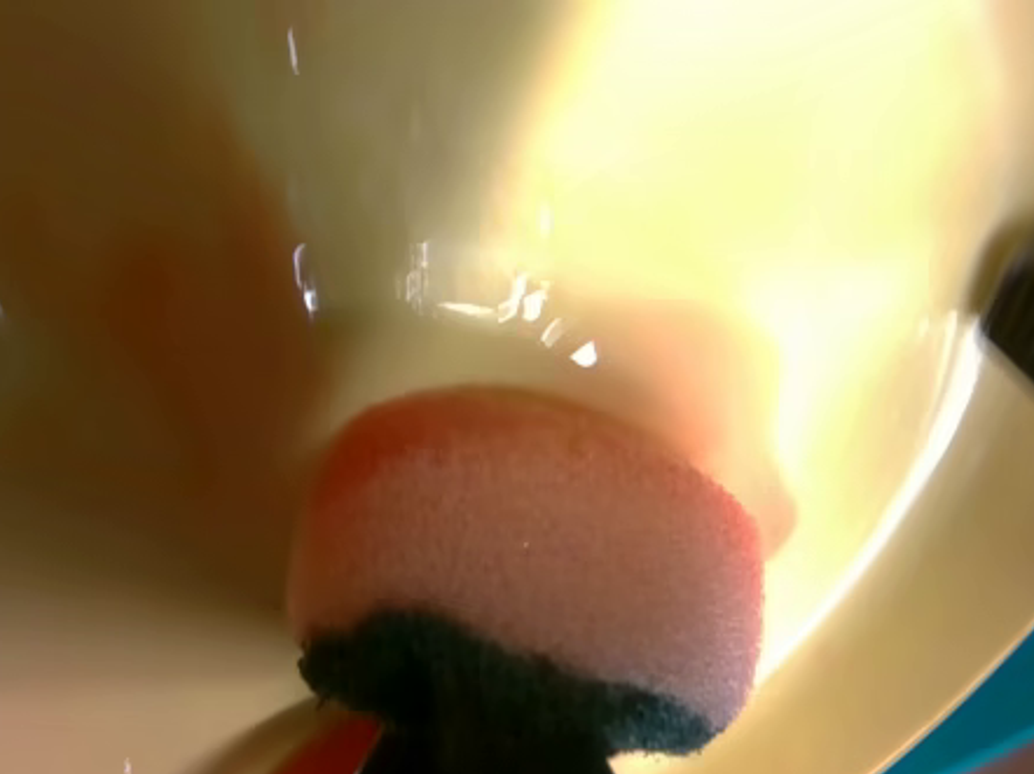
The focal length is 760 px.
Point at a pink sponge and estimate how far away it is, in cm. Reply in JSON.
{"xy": [513, 517], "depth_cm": 6.6}
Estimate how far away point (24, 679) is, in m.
0.074
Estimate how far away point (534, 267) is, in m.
0.067
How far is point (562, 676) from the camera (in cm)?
6.7
